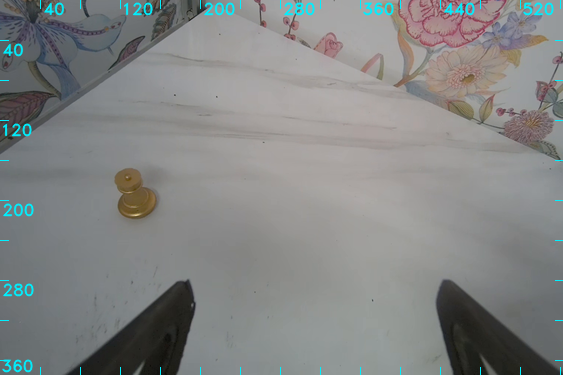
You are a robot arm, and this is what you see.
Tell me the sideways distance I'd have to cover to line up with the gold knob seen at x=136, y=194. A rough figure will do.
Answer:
left: 15 cm
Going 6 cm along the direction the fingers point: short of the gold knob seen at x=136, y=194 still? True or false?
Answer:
true
